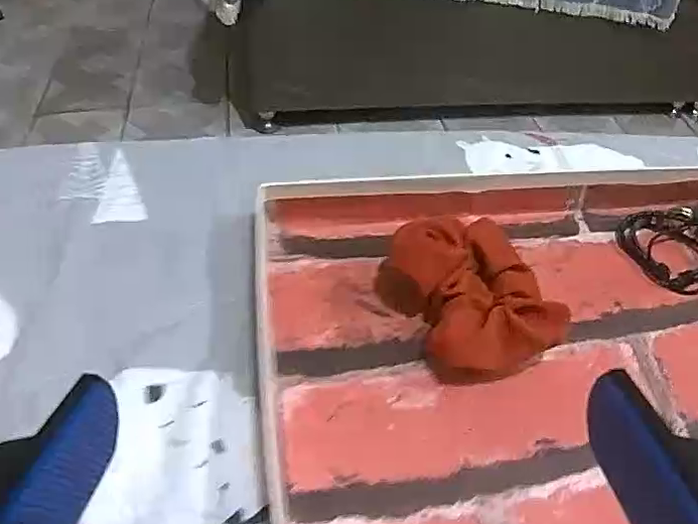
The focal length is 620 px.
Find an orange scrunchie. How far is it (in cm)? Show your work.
Pixel: (484, 308)
Edges: (426, 219), (519, 367)
Size in the image = √((519 − 426)² + (367 − 219)²) = 175 px
Real size ≈ 9.2 cm
Depth = focal length × real size / size in the image = 620 × 9.2 / 175 = 32.6 cm
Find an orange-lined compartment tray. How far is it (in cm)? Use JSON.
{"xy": [411, 490], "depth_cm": 25.8}
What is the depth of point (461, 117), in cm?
182.7
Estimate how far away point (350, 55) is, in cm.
157.6
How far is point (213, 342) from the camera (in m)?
0.31
